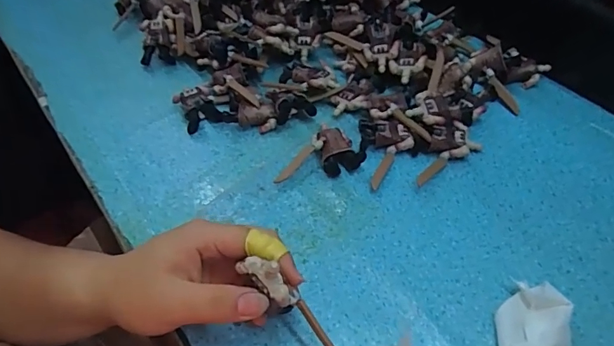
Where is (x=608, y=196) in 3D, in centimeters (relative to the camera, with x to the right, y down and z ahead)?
(24.9, 2.0, 35.2)

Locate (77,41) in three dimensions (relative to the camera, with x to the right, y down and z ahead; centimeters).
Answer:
(-29.2, -16.8, 56.4)

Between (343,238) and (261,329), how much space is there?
0.296 feet

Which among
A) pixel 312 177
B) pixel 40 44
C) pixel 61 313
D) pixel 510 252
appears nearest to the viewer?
pixel 61 313

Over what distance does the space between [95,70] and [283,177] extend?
29.1 centimetres

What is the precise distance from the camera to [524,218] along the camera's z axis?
345 millimetres

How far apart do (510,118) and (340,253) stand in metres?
0.219

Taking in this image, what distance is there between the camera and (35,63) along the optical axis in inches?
21.33

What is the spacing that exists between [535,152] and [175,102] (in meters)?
0.343

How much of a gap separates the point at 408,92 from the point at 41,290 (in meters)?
0.343

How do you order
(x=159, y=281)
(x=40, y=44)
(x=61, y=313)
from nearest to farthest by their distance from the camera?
(x=159, y=281), (x=61, y=313), (x=40, y=44)

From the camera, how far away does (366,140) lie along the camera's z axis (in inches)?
15.43

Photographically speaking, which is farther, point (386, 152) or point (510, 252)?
point (386, 152)

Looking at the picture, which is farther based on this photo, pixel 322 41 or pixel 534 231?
pixel 322 41

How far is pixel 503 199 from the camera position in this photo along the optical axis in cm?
35.5

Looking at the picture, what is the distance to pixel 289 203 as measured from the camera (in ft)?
1.211

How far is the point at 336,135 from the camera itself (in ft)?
1.287

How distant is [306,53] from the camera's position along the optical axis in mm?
473

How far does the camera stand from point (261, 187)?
14.97 inches

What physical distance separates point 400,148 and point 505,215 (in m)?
0.103

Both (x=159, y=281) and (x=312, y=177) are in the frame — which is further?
(x=312, y=177)

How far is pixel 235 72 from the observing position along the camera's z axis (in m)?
0.445

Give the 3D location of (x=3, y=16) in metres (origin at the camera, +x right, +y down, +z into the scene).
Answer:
(-0.417, -0.216, 0.611)
